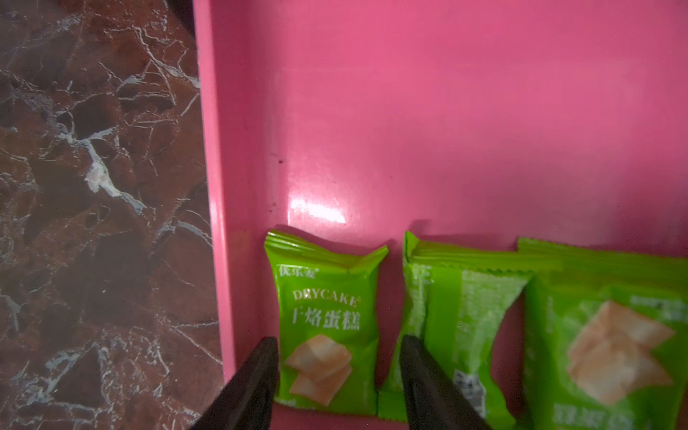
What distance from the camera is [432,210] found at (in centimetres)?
9.9

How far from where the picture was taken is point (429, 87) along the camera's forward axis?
3.61 inches

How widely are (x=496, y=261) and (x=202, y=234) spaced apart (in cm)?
18.0

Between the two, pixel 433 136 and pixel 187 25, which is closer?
pixel 433 136

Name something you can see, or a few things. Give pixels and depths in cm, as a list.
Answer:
- pink drawer [446,111]: 9.2 cm

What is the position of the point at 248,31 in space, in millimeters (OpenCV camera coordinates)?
(-33, -61, 88)

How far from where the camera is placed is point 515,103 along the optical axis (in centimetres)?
8.8

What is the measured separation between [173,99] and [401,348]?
0.232 metres

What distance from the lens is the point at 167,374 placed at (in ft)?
0.545

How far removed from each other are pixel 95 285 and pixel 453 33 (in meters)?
0.273

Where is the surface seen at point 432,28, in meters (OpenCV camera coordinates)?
(0.035, -0.062, 0.088)

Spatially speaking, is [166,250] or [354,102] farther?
[166,250]

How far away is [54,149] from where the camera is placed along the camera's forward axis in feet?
0.691

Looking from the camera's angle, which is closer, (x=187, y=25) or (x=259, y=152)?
(x=259, y=152)

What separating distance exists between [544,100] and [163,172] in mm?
234

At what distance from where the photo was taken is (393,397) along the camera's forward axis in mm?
104

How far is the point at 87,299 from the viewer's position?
185mm

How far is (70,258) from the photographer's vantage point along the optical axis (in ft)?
0.630
